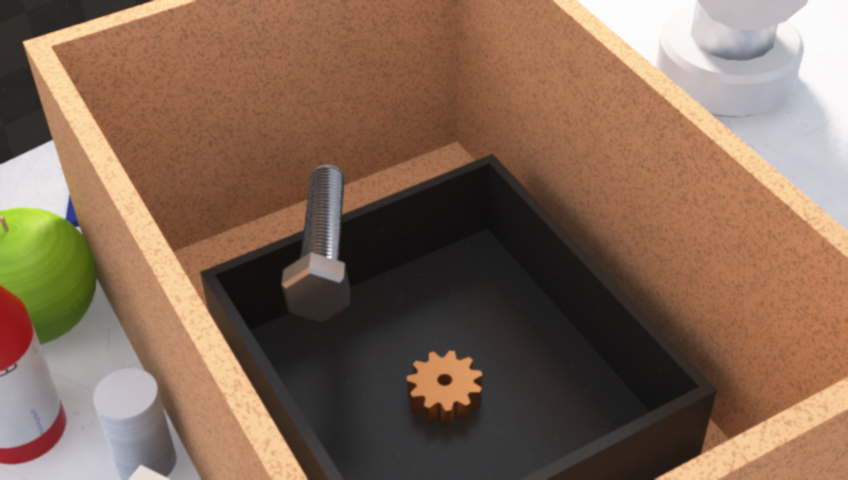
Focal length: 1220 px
Tell me the distance from the viewpoint to the bolt seen at 318,263. Say it as you would aloud.
Answer: Sixty centimetres
What's the camera's distance to the spot at 762,255? Say it as you would aloud.
Answer: Fifty-five centimetres
Find the distance between the gear seen at 444,389 and the camera. Say it as you would aloud.
Answer: Sixty-four centimetres
I'm wondering how far the cylinder seen at 134,422 is from the bolt seen at 318,263. Say it as you would aloud.
Answer: Twelve centimetres
